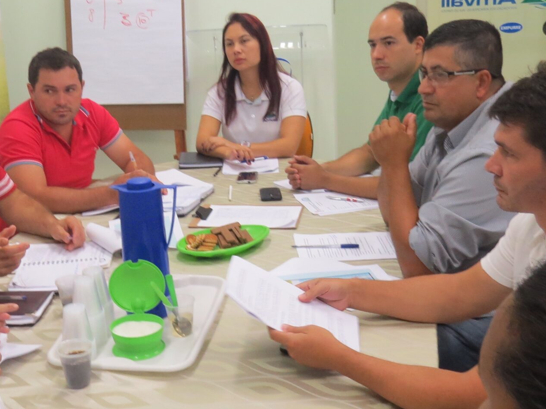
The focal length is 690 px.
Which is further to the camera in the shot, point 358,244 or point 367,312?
point 358,244

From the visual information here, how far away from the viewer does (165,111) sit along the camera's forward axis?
13.8ft

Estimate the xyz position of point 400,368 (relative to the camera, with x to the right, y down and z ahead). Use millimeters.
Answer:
(220, 289, 1248)

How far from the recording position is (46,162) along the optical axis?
298cm

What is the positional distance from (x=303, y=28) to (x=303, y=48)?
0.39 ft

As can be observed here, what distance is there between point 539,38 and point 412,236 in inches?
160

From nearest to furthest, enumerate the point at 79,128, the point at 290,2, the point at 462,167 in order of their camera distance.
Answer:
the point at 462,167 → the point at 79,128 → the point at 290,2

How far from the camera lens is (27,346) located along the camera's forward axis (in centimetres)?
142

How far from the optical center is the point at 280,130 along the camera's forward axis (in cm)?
362

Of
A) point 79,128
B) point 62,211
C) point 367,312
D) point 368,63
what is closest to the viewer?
point 367,312

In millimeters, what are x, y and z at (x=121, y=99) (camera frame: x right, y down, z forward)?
(-938, -653, 4195)

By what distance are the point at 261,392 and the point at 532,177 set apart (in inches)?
28.6

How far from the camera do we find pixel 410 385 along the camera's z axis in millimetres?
1215

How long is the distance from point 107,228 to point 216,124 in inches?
61.0

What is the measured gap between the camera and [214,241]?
2007mm

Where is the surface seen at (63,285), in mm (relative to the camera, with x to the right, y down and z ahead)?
(-496, 193, 1592)

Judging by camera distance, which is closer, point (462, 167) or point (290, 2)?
point (462, 167)

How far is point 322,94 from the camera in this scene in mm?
4288

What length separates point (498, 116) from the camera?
162 cm

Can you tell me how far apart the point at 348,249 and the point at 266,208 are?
48 centimetres

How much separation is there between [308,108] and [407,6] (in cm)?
124

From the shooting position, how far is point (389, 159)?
2.14 m

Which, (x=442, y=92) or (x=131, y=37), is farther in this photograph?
(x=131, y=37)
